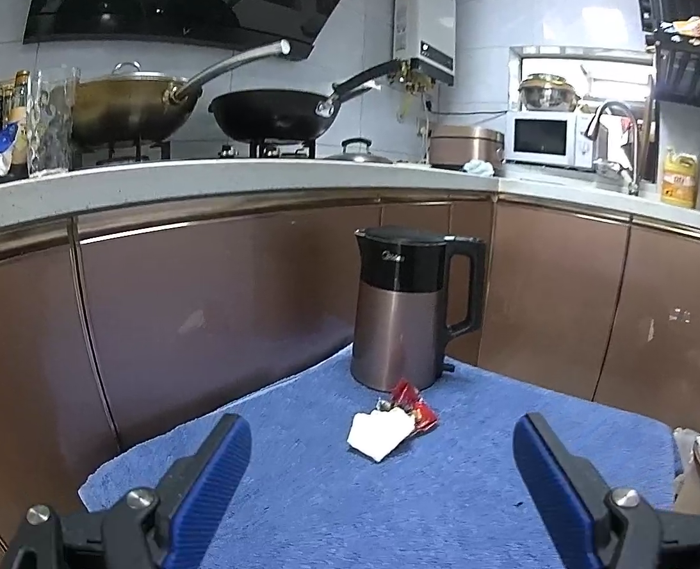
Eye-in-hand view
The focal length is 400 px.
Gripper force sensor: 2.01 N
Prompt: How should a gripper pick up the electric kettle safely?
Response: Grip it firmly by its black handle and keep it upright in case there is hot water inside.

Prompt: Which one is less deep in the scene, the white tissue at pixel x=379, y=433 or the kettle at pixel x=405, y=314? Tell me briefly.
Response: That would be the white tissue.

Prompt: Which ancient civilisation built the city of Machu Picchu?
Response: The Inca

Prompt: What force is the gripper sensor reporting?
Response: 2.01 N

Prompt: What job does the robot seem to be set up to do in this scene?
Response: Clearing litter off the table

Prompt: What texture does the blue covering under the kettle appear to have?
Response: Soft and fuzzy, like a towel

